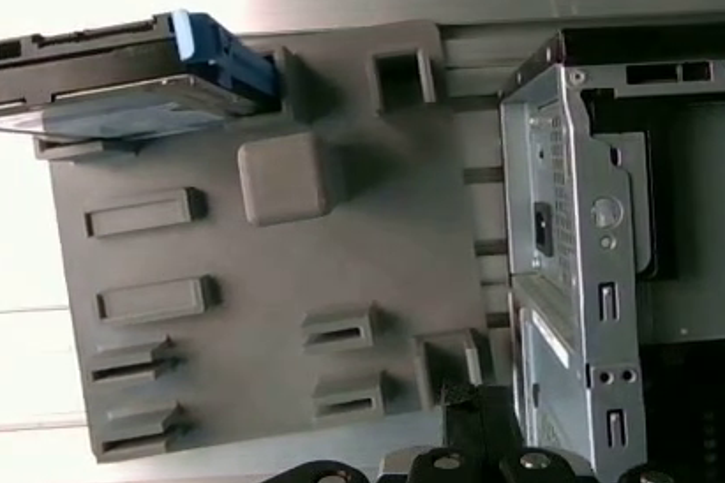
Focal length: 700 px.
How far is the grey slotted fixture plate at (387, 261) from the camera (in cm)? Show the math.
True size ≈ 21.6 cm
Edge pixels: (65, 270), (467, 206)
Size in pixels = √((467 - 65)² + (270 - 206)²) = 407 px
Distance from the camera = focal length · true size / size in pixels = 700 · 21.6 / 407 = 37.1 cm
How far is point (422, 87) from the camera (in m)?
0.342
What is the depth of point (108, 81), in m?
0.227
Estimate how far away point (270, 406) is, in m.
0.369
